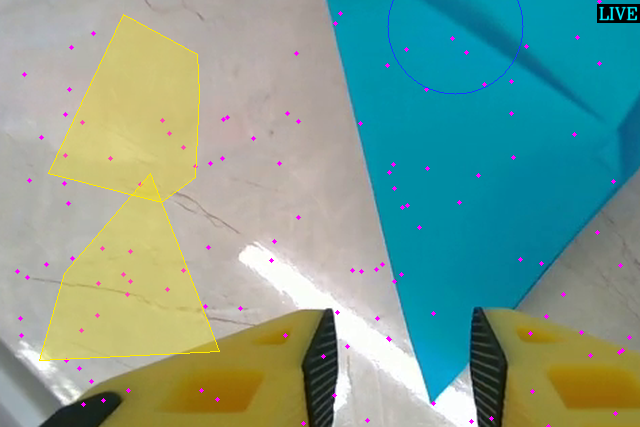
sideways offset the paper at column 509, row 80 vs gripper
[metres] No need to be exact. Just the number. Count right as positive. +0.03
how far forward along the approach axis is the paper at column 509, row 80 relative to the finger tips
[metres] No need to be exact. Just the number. 0.05
